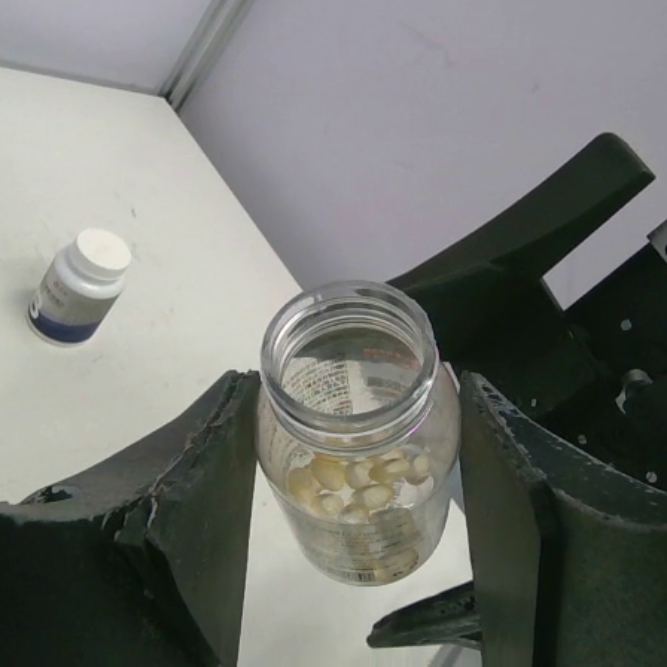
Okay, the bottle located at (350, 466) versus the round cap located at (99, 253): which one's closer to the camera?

The bottle is closer.

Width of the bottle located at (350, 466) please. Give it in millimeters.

The bottle located at (350, 466): about 47 millimeters.

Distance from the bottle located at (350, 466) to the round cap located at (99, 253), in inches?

13.3 inches

